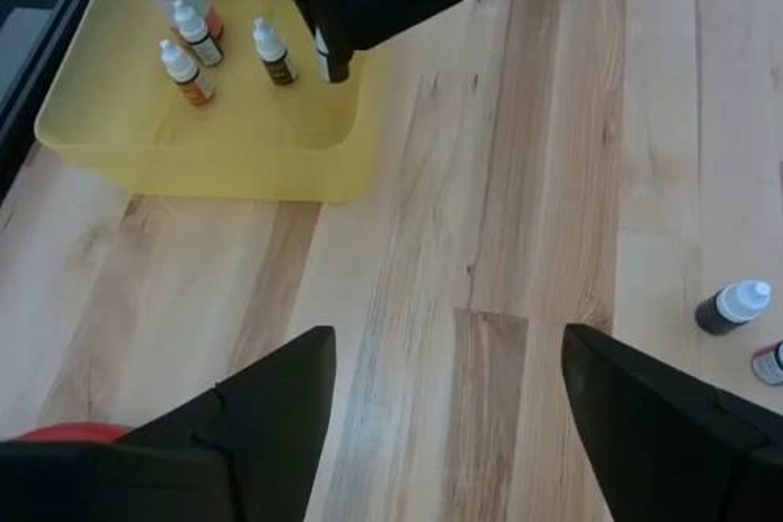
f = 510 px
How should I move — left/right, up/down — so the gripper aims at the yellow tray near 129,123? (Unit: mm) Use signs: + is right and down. (-204, -26)
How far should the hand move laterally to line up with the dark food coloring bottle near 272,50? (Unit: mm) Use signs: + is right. -97
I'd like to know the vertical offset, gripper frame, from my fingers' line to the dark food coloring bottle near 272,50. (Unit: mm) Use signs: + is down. -72
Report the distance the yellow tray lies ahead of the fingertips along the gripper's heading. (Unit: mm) 266
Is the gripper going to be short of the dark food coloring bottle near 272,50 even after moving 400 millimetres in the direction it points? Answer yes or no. no
